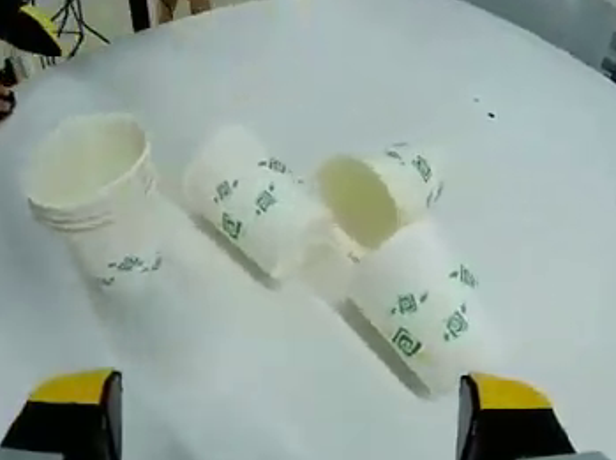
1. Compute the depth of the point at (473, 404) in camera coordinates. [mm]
I'd say 88 mm.
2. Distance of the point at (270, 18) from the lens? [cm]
The point at (270, 18) sits about 55.7 cm away.
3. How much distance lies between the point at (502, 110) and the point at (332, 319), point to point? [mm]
My estimate is 374 mm.
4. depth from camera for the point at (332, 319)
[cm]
That's 22.5 cm.
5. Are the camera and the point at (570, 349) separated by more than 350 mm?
No
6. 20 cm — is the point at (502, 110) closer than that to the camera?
No
